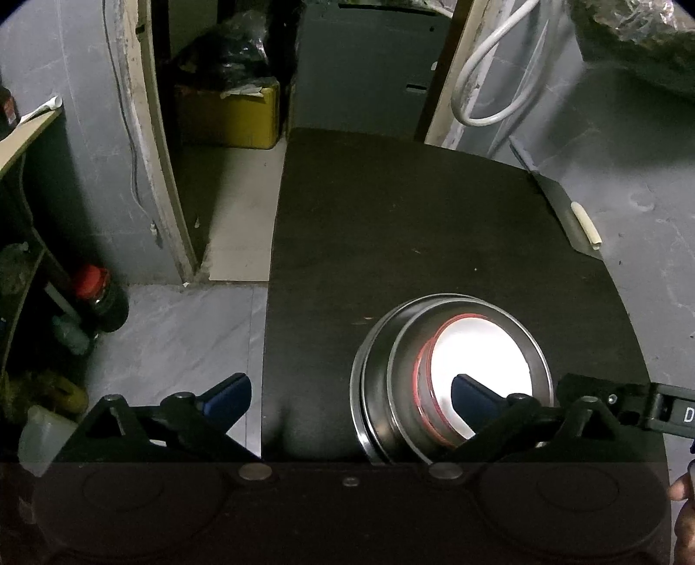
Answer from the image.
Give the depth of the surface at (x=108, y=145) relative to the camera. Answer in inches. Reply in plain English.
The camera sees the surface at (x=108, y=145) at a depth of 22.7 inches.
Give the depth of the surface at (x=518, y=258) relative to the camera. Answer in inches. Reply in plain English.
The camera sees the surface at (x=518, y=258) at a depth of 14.1 inches.
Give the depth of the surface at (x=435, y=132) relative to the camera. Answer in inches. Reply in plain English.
The camera sees the surface at (x=435, y=132) at a depth of 29.0 inches.
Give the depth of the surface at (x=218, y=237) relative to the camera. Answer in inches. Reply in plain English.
The camera sees the surface at (x=218, y=237) at a depth of 48.8 inches.
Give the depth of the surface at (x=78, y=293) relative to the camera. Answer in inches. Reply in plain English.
The camera sees the surface at (x=78, y=293) at a depth of 30.7 inches.
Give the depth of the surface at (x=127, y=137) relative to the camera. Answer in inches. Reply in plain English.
The camera sees the surface at (x=127, y=137) at a depth of 22.7 inches.
